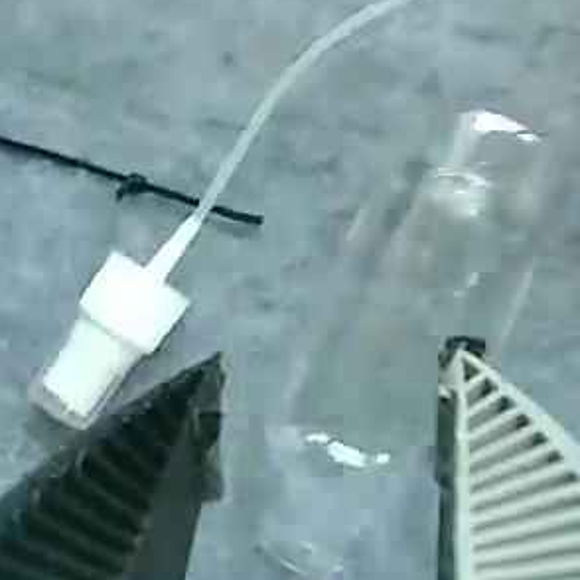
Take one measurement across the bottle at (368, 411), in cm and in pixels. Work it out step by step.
Real size: about 12.8 cm
Endpoints: (296, 571), (504, 117)
Apparent size = sqrt((504 - 296)^2 + (571 - 117)^2) = 499 px
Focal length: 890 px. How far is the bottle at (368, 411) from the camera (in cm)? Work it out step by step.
Depth = focal length * real size / apparent size = 890 * 12.8 / 499 = 22.8 cm
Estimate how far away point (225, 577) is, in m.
0.214
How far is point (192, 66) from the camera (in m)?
0.244
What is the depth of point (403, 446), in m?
0.220
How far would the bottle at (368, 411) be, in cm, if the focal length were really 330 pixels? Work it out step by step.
Depth = focal length * real size / apparent size = 330 * 12.8 / 499 = 8.5 cm
